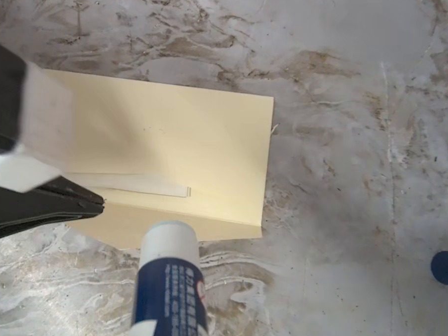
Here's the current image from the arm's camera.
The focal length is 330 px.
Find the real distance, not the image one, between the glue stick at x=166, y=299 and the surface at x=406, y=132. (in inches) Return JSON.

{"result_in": 12}

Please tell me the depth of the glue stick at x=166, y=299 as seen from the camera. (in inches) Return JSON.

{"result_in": 4}

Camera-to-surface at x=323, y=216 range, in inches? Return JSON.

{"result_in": 12}

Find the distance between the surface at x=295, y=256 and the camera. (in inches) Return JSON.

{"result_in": 12}

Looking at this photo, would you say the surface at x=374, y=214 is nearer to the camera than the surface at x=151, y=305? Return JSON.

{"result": false}

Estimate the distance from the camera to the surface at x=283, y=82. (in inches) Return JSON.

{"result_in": 13}

